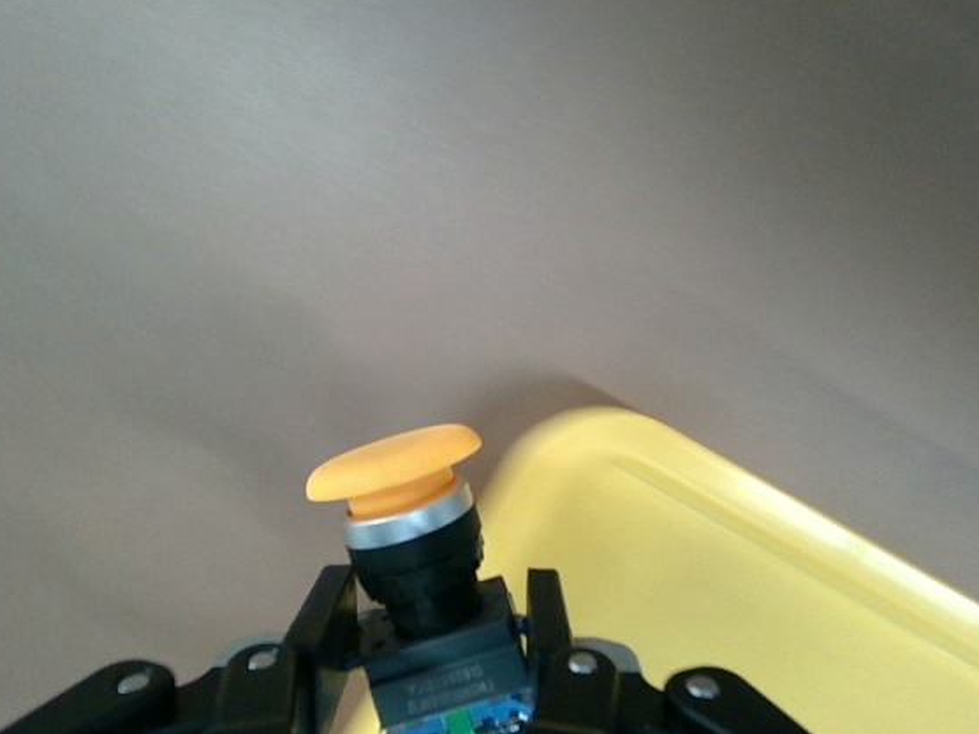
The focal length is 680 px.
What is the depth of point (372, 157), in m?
0.239
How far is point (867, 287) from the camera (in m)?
0.244
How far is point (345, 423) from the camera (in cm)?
24.8
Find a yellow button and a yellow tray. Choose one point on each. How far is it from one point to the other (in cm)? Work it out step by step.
Yellow button: pixel (388, 477), depth ≈ 13.9 cm
Yellow tray: pixel (689, 562), depth ≈ 25.2 cm
Difference across the image ≈ 10.8 cm
Depth difference = 25.2 − 13.9 = 11.3 cm
Straight-line distance = √(difference across the image² + depth difference²) = √(10.8² + 11.3²) = 15.6 cm
